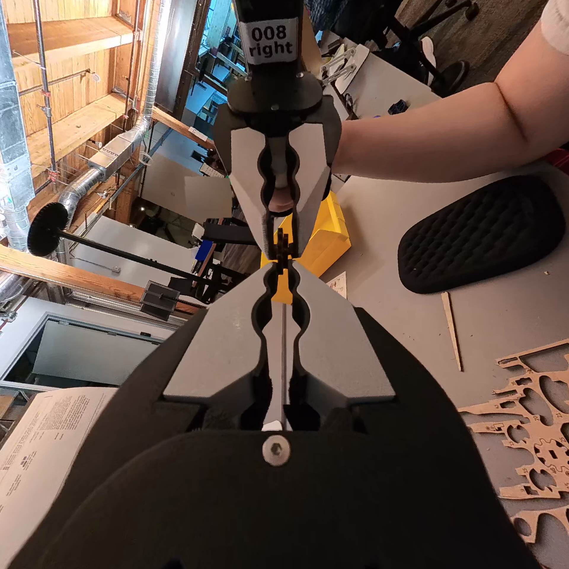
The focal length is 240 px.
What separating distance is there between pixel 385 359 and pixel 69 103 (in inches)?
237.00

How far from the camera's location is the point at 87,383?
12.707 ft

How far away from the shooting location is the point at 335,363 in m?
0.07

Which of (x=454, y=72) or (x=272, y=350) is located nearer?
(x=272, y=350)

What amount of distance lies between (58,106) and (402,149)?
5.61 metres

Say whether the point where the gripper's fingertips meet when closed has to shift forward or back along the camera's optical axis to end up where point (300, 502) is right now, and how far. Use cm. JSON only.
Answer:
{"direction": "back", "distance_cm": 11.0}

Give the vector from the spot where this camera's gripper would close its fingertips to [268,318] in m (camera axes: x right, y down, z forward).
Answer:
(-0.007, 0.030, -0.043)

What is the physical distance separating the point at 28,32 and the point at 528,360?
4.86 metres

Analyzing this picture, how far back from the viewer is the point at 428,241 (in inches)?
14.29

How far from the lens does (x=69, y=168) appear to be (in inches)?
172.40

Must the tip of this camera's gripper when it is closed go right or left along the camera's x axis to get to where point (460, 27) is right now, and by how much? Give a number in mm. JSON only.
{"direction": "right", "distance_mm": 1167}

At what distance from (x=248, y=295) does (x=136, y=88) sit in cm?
700.1

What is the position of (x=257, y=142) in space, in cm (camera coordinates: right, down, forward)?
(-1.9, -9.9, 16.6)

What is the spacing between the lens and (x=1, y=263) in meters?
2.34

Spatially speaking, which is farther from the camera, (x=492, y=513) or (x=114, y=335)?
(x=114, y=335)

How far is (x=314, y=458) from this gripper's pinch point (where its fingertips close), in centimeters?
11.5

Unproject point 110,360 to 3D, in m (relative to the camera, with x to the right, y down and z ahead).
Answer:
(-2.800, 1.220, 3.845)

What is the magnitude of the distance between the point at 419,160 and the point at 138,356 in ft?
15.43

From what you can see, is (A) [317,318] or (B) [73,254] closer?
(A) [317,318]

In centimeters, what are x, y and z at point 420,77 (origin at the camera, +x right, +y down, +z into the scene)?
(87.5, -133.2, 153.4)

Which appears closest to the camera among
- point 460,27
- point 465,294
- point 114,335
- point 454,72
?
point 465,294

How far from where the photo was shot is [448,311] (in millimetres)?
317

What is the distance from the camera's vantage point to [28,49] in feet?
8.20

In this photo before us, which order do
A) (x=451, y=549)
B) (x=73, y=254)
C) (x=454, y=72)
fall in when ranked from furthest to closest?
(x=73, y=254)
(x=454, y=72)
(x=451, y=549)

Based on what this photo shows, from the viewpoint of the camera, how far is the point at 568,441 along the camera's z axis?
0.20m

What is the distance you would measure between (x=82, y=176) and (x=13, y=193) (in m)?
1.81

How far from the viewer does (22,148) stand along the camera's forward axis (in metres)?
2.15
